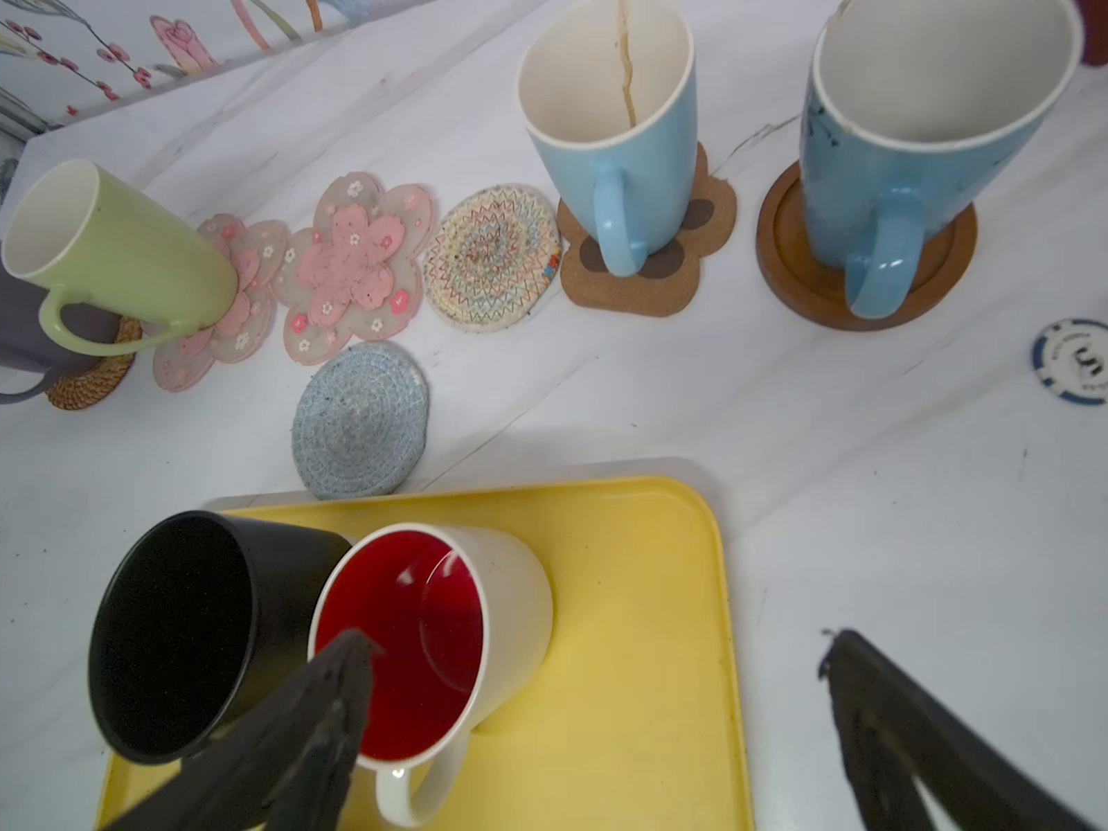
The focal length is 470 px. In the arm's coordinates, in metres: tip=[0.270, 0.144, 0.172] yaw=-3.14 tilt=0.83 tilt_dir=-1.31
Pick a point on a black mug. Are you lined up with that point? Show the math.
Black mug: at (176, 631)
Where the gripper would land if it went straight down: (671, 596)
Gap right in the image ≈ -0.231 m
Gap up in the image ≈ -0.014 m
Image right, in the arm's axes = (cos(yaw), sin(yaw)) = (cos(-3.14), sin(-3.14)) = (-1.000, -0.002)
Image up, in the arm's axes = (-sin(yaw), cos(yaw)) = (0.002, -1.000)
Move = gap right * image right + gap up * image up = -0.231 * (-1.000, -0.002) + (-0.014) * (0.002, -1.000) = (0.231, 0.014) m
New position = tip + move = (0.270, 0.144) + (0.231, 0.014) = (0.501, 0.158) m
Distance to move = sqrt(0.231^2 + 0.014^2) = 0.231 m
Lined up (within 0.02 m)? 0.231 >= 0.02, so no
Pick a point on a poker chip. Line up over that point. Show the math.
Poker chip: at (1086, 361)
Where the gripper would land if it went straight down: (671, 596)
Gap right in the image ≈ 0.203 m
Gap up in the image ≈ 0.100 m
Image right, in the arm's axes = (cos(yaw), sin(yaw)) = (cos(-3.14), sin(-3.14)) = (-1.000, -0.002)
Image up, in the arm's axes = (-sin(yaw), cos(yaw)) = (0.002, -1.000)
Move = gap right * image right + gap up * image up = 0.203 * (-1.000, -0.002) + 0.100 * (0.002, -1.000) = (-0.203, -0.100) m
New position = tip + move = (0.270, 0.144) + (-0.203, -0.100) = (0.067, 0.044) m
Distance to move = sqrt((-0.203)^2 + (-0.100)^2) = 0.226 m
Lined up before moving (within 0.02 m)? 0.226 >= 0.02, so no
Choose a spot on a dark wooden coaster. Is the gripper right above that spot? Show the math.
Dark wooden coaster: at (796, 282)
Where the gripper would land if it went straight down: (671, 596)
Gap right in the image ≈ 0.079 m
Gap up in the image ≈ 0.155 m
Image right, in the arm's axes = (cos(yaw), sin(yaw)) = (cos(-3.14), sin(-3.14)) = (-1.000, -0.002)
Image up, in the arm's axes = (-sin(yaw), cos(yaw)) = (0.002, -1.000)
Move = gap right * image right + gap up * image up = 0.079 * (-1.000, -0.002) + 0.155 * (0.002, -1.000) = (-0.079, -0.155) m
New position = tip + move = (0.270, 0.144) + (-0.079, -0.155) = (0.191, -0.011) m
Distance to move = sqrt((-0.079)^2 + (-0.155)^2) = 0.174 m
Lined up (within 0.02 m)? 0.174 >= 0.02, so no
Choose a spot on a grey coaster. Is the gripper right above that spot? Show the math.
Grey coaster: at (359, 420)
Where the gripper would land if it went straight down: (671, 596)
Gap right in the image ≈ -0.205 m
Gap up in the image ≈ 0.101 m
Image right, in the arm's axes = (cos(yaw), sin(yaw)) = (cos(-3.14), sin(-3.14)) = (-1.000, -0.002)
Image up, in the arm's axes = (-sin(yaw), cos(yaw)) = (0.002, -1.000)
Move = gap right * image right + gap up * image up = -0.205 * (-1.000, -0.002) + 0.101 * (0.002, -1.000) = (0.205, -0.101) m
New position = tip + move = (0.270, 0.144) + (0.205, -0.101) = (0.475, 0.043) m
Distance to move = sqrt(0.205^2 + (-0.101)^2) = 0.229 m
Lined up (within 0.02 m)? 0.229 >= 0.02, so no
